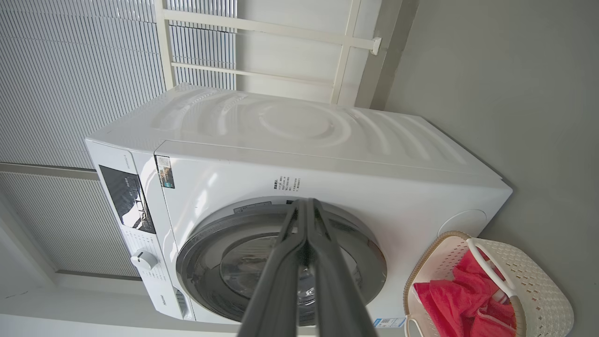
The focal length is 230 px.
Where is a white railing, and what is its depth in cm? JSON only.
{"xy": [346, 40], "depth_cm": 104.2}
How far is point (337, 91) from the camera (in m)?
1.139
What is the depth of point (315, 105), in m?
0.724
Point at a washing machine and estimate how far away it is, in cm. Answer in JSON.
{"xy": [211, 157], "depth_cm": 40.5}
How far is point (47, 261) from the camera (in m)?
1.848
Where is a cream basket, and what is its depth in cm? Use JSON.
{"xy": [537, 298], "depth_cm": 32.1}
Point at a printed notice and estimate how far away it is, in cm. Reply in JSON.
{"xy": [288, 183], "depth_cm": 42.1}
